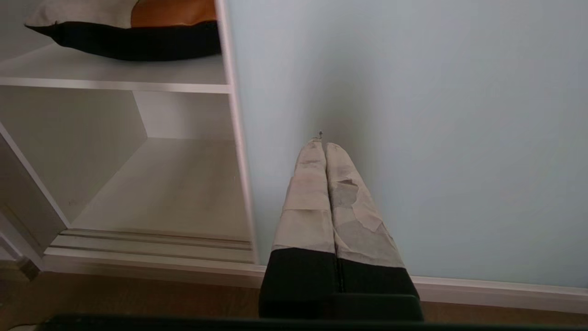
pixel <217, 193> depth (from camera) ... 92.7 cm
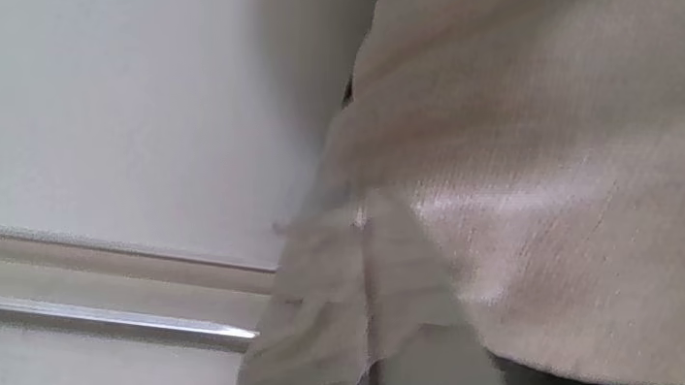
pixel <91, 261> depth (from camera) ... 23.6 cm
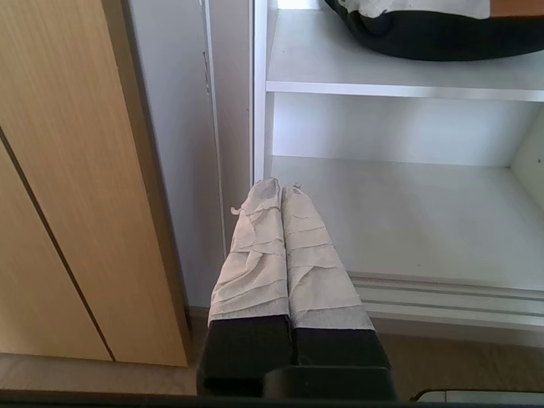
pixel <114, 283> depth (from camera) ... 57.9 cm
